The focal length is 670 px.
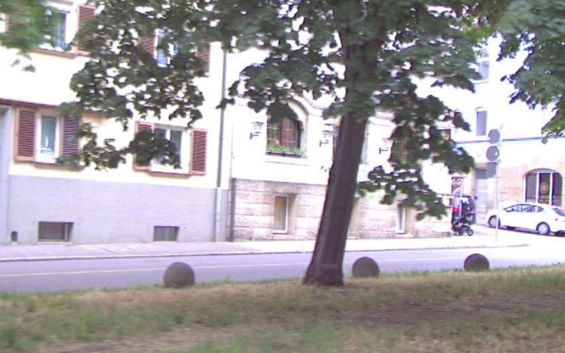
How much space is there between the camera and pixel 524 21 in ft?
16.1

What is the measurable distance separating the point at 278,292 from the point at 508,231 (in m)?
26.2

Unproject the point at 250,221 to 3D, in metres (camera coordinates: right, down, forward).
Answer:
(-1.08, 1.46, 22.35)

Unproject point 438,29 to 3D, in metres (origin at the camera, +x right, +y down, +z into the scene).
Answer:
(1.27, -1.17, 5.94)

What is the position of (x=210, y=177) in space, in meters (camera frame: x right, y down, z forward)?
(-2.34, 0.02, 21.40)

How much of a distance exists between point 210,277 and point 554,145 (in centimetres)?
3230

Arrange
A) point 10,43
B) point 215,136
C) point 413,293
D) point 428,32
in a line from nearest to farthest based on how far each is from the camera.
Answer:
point 10,43, point 428,32, point 413,293, point 215,136

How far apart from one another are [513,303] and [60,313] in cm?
576

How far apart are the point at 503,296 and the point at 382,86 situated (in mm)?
4886

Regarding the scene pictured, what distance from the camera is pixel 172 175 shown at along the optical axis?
20.5 meters

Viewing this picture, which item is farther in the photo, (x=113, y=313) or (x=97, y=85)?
(x=97, y=85)

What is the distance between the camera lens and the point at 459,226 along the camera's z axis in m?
30.1

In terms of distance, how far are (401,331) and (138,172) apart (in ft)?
47.1

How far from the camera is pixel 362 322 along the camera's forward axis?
676 centimetres

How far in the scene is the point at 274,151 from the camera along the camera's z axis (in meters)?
23.1

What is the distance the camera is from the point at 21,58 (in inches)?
152

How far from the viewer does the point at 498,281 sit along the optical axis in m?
10.8

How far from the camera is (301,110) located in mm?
24009

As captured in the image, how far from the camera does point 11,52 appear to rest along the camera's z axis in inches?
152

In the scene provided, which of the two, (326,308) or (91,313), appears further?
(326,308)

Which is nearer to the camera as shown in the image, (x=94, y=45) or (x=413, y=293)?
(x=94, y=45)

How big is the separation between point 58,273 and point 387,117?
767 cm

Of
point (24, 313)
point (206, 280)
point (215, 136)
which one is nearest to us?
point (24, 313)
